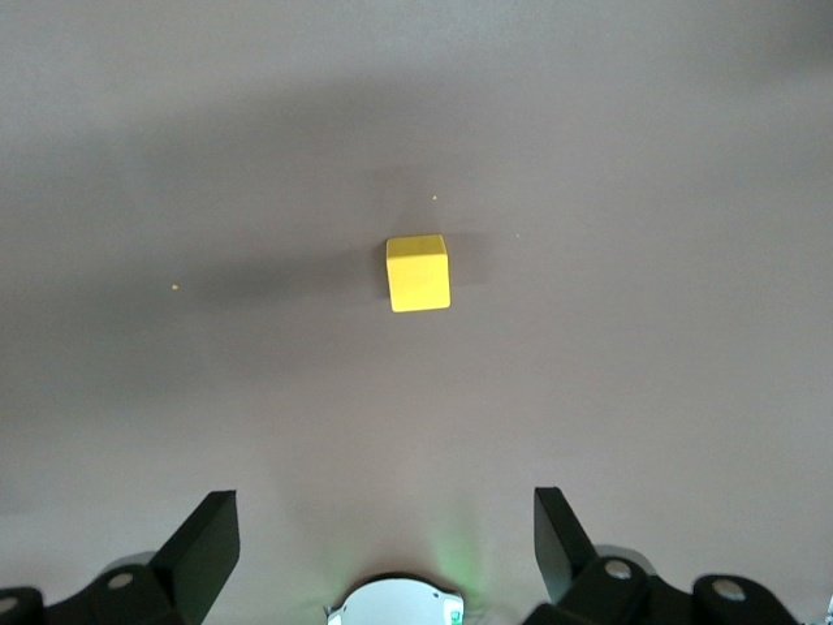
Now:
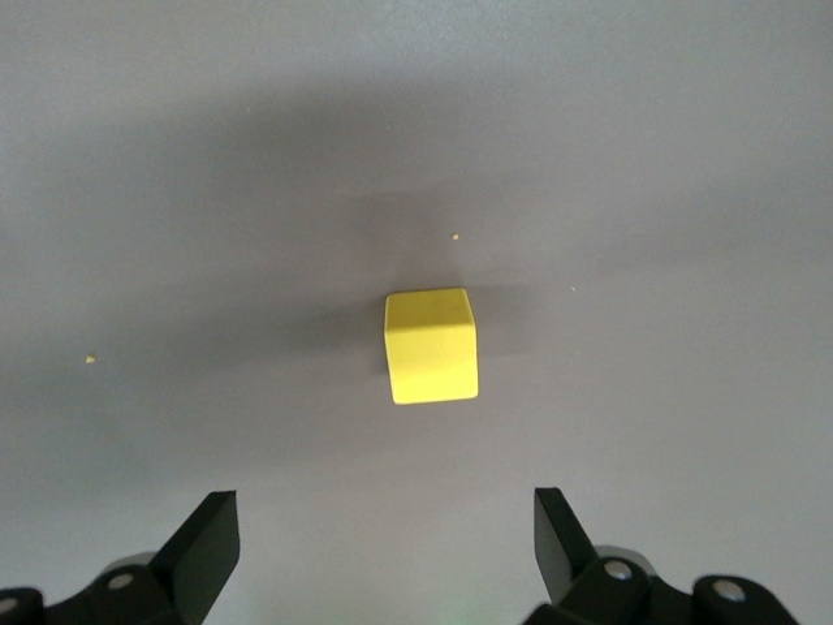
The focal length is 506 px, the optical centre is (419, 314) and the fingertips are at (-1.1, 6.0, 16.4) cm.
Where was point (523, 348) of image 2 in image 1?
[483, 277]
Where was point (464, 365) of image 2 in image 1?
[440, 282]
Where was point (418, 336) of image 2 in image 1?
[408, 261]
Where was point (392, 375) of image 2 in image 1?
[391, 291]
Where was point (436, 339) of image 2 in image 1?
[421, 264]
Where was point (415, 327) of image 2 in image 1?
[407, 256]
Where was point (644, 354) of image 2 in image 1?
[572, 285]
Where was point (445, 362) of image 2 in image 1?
[427, 280]
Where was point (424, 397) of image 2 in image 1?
[414, 307]
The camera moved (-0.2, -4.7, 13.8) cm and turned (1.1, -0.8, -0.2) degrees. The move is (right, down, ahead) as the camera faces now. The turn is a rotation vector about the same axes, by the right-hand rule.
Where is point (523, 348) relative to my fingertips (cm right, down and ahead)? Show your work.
Same point in image 1: (483, 277)
Lens distortion: small
Corrected for the turn = (483, 277) rotated by (-1.1, 0.8, 0.2) degrees = (490, 287)
Disparity in y = 287 - 348 = -61 px
Pixels from centre = 287 - 314 = -27 px
Depth = (focal length * move down - pixels from centre * move ahead) / disparity = (506 * (-4.7) - (-27) * 13.8) / (-61) = (-2378.2 - (-372.6)) / (-61) = -2005.6 / (-61) = 32.9 cm
Right of the camera = (x - centre x) * depth / focal length = (523 - 419) * 32.9 / 506 = 6.8 cm
Down from the camera = (y - centre y) * depth / focal length = (348 - 314) * 32.9 / 506 = 2.2 cm
Offset = (right, down, depth) - fingertips = (6.8, 2.2, 32.9) - (-1.1, 6.0, 16.4) = (7.9, -3.8, 16.5) cm
Would the fingertips close on that exact spot? no
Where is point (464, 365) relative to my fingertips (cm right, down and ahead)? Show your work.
Same point in image 1: (440, 282)
Lens distortion: small
Corrected for the turn = (440, 282) rotated by (-1.1, 0.8, 0.2) degrees = (447, 292)
Disparity in y = 292 - 365 = -73 px
Pixels from centre = 292 - 314 = -22 px
Depth = (focal length * move down - pixels from centre * move ahead) / disparity = (506 * (-4.7) - (-22) * 13.8) / (-73) = (-2378.2 - (-303.6)) / (-73) = -2074.6 / (-73) = 28.4 cm
Right of the camera = (x - centre x) * depth / focal length = (464 - 419) * 28.4 / 506 = 2.5 cm
Down from the camera = (y - centre y) * depth / focal length = (365 - 314) * 28.4 / 506 = 2.9 cm
Offset = (right, down, depth) - fingertips = (2.5, 2.9, 28.4) - (-1.1, 6.0, 16.4) = (3.6, -3.1, 12.0) cm
Would the fingertips close on that exact spot? no
